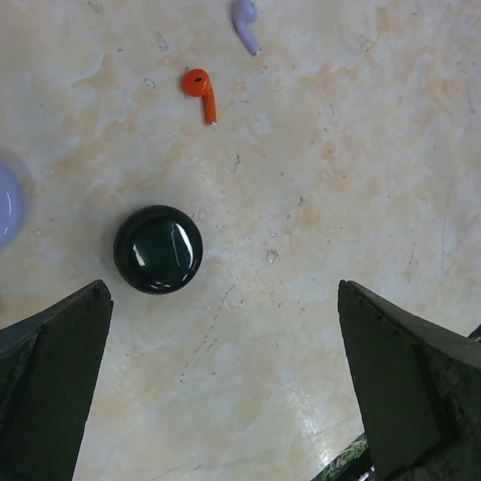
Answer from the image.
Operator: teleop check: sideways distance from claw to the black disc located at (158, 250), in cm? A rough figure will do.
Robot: 4 to the left
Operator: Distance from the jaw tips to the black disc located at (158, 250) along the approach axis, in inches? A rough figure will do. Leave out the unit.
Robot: 2
